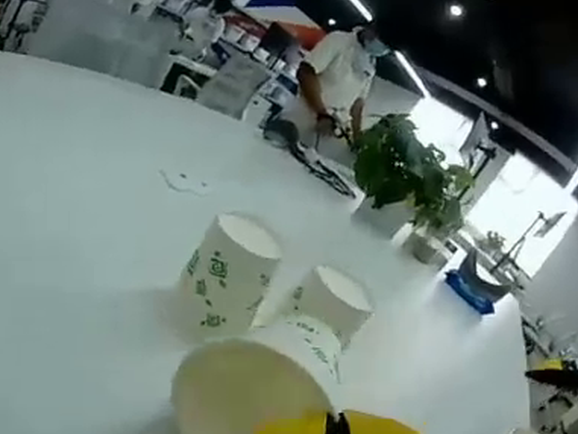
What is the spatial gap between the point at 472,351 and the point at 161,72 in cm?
287.2

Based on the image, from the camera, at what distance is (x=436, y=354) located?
39.2 cm

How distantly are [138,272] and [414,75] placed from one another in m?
6.341

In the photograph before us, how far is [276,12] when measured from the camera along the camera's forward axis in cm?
517.0

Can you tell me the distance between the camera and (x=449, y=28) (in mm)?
3426

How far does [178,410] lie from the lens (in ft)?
0.379

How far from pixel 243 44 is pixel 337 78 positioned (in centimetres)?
431.8

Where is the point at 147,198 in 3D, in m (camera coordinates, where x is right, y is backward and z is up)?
(-0.165, -0.350, 0.026)

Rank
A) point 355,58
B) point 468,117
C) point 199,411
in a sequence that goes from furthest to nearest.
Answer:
1. point 468,117
2. point 355,58
3. point 199,411

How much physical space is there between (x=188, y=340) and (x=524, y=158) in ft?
20.800

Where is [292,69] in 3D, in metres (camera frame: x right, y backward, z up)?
(-0.016, -5.242, 2.605)

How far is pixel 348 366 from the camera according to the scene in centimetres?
27.7

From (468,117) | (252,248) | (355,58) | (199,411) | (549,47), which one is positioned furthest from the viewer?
(468,117)

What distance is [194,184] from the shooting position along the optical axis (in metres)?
0.452

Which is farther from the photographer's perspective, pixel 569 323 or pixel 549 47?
pixel 569 323

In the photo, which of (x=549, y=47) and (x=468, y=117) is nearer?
(x=549, y=47)

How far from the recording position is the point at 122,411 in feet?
0.450

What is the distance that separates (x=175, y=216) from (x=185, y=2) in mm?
5278

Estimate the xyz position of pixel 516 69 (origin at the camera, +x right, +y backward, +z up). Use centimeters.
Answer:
(285.1, -312.1, 209.4)

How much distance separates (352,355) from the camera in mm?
296

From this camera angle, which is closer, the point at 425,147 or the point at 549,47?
the point at 425,147

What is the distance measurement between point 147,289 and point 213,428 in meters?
0.150

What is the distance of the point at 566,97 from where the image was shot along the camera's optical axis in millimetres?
2680
